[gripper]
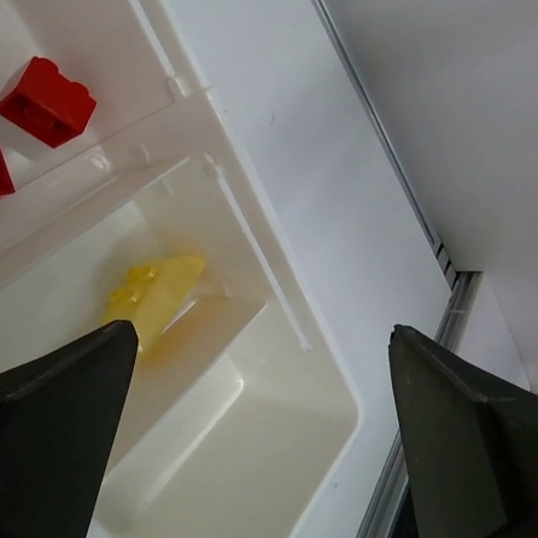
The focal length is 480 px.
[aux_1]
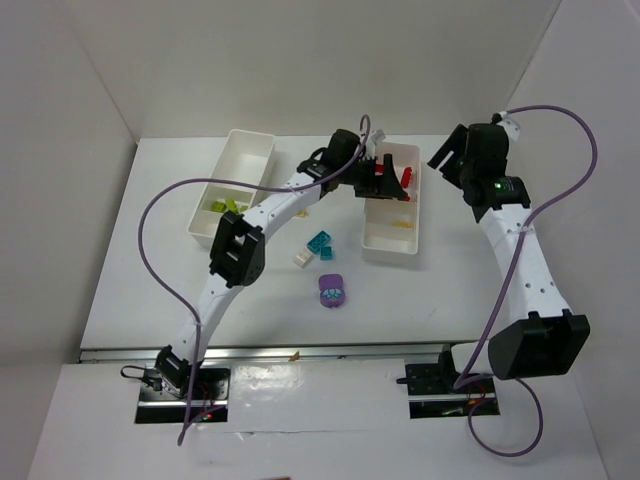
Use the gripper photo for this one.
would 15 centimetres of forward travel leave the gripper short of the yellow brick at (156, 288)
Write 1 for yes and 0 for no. 0
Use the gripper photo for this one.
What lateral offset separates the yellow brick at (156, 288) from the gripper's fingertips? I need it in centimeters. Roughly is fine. 6 centimetres to the left.
